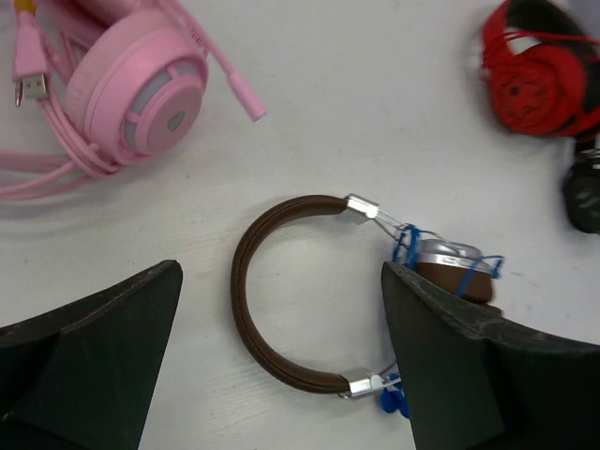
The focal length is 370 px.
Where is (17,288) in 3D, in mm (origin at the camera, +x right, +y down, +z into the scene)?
(-195, 42, 258)

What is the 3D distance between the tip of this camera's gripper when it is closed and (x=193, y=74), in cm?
16.6

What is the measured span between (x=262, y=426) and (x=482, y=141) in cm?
36.2

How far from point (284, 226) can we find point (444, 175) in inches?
7.19

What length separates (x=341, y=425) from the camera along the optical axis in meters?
0.301

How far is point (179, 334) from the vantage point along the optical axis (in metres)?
0.281

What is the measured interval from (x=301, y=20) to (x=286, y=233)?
22.2 centimetres

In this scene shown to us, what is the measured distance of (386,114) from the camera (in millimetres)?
376

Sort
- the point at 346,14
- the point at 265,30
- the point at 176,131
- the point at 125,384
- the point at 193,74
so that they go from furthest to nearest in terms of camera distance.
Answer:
the point at 346,14 > the point at 265,30 > the point at 176,131 > the point at 193,74 > the point at 125,384

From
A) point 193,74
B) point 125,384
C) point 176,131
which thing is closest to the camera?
point 125,384

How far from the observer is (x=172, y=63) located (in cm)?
22.6

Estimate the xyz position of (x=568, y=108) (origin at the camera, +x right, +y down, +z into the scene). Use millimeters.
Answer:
(267, -116, 352)

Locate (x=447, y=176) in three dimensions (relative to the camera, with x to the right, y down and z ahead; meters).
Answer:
(0.161, -0.054, 0.381)

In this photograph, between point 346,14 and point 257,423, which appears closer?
point 257,423

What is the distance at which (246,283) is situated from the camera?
29.4cm

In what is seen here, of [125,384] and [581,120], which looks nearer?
[125,384]

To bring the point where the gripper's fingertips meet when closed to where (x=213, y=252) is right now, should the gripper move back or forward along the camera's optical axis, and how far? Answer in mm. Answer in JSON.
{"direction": "forward", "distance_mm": 151}

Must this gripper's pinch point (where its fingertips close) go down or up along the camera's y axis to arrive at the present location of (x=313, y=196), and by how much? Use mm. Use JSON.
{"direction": "up", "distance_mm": 43}

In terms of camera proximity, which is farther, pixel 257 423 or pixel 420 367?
pixel 257 423

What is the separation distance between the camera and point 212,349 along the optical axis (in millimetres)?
286

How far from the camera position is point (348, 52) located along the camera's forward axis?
0.379 meters

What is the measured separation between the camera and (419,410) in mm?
105

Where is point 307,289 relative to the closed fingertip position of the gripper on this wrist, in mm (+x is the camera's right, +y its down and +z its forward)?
(17, 35, 167)

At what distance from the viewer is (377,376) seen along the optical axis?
27.9 cm

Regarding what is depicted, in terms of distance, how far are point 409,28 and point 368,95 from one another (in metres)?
0.108

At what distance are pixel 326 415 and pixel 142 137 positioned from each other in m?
0.254

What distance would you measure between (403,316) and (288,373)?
17.6cm
